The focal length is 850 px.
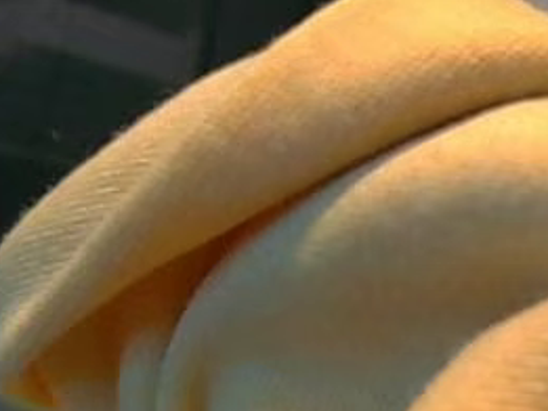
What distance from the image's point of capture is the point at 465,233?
0.193 ft

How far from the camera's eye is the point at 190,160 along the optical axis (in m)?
0.068

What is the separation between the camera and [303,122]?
0.065 meters

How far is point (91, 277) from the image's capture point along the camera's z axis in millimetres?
71

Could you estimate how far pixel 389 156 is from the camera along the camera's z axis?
0.063 metres

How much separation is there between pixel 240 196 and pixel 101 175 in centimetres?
1.2

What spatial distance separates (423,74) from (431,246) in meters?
0.013

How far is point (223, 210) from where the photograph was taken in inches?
2.67

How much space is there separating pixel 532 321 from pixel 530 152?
1.2 centimetres

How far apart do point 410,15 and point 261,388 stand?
0.032 m

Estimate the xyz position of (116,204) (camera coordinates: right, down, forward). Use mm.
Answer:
(-12, 0, 70)

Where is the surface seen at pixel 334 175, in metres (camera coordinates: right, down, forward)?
(0.005, -0.002, 0.066)

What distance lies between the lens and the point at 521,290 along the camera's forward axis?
0.194 feet

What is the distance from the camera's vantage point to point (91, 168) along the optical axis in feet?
0.241

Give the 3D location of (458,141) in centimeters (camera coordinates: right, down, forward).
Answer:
(1.3, -0.5, 6.0)

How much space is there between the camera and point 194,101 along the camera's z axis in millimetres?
70
